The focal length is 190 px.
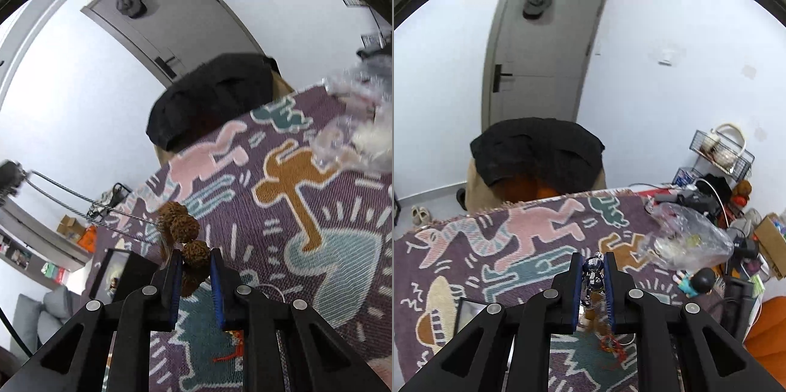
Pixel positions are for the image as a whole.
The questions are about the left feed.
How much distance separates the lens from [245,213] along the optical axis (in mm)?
259

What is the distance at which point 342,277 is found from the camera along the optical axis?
12.5cm

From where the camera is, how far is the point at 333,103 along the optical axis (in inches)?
10.23

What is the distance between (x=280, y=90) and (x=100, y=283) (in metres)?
0.663

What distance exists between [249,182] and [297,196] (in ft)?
0.292

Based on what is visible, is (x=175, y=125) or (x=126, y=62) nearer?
(x=175, y=125)

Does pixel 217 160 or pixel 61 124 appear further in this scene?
pixel 61 124

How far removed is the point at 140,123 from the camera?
5.137 ft

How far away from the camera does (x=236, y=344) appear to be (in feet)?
0.482

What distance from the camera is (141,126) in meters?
1.585

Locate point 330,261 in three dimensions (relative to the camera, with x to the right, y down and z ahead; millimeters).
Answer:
(137, 64, 144)

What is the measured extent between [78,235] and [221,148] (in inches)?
102.80

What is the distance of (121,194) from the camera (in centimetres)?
190.8

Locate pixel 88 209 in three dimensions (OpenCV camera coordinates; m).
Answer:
(-1.413, 0.161, 2.135)

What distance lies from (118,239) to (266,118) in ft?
1.559

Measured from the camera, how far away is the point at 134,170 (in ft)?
6.098

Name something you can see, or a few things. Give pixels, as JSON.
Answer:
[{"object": "silver chain", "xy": [77, 195]}, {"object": "brown bead bracelet", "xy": [188, 241]}]
